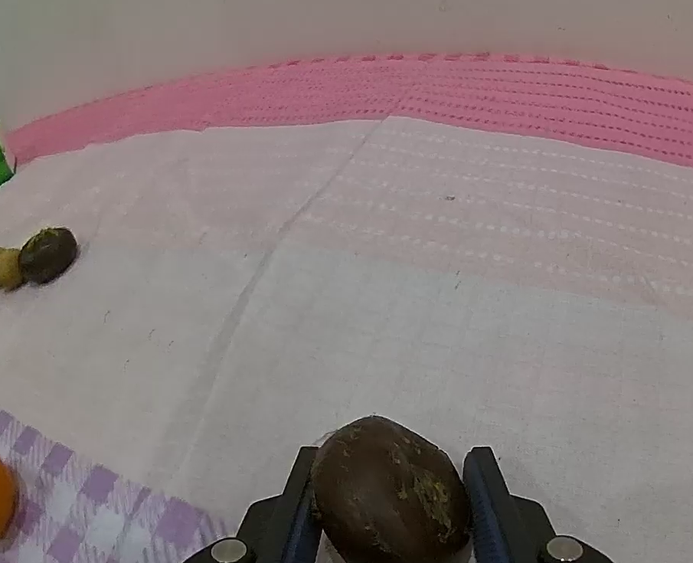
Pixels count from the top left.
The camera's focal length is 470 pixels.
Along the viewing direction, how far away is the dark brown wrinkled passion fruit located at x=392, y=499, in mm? approximately 86 mm
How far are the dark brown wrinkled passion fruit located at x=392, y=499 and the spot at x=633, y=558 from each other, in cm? approximately 7.2 cm
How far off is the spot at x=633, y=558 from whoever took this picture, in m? approximately 0.091 m
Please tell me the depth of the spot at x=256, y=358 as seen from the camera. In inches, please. approximately 6.5 in
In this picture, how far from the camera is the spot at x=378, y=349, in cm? approximately 15.8 cm
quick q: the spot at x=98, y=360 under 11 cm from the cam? nope
